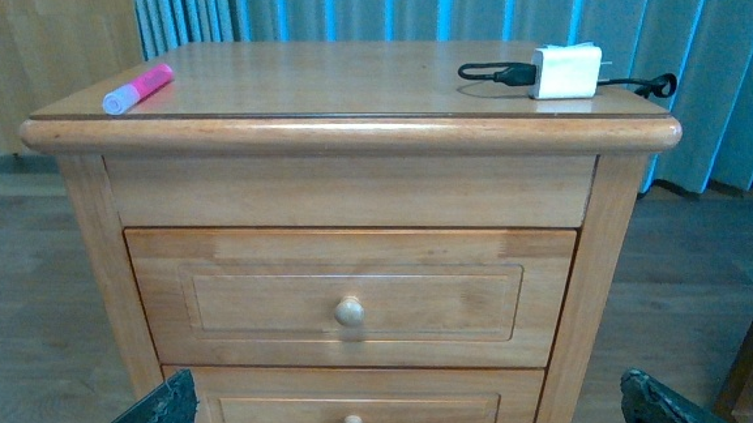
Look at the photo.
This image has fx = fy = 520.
Prompt: What's the approach-axis offset to the white charger located at (567, 72) from the fingertips? A rough figure will do.
Response: Roughly 350mm.

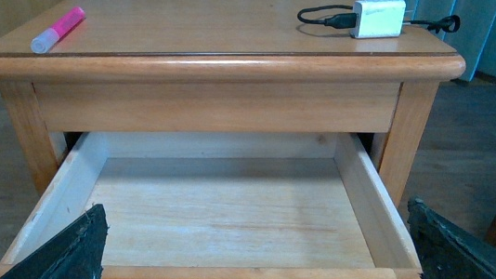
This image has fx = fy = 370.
Prompt: What's the approach-axis offset to the drawer located at (203, 278) from the fingertips? A rough figure will do.
Response: Roughly 95mm.

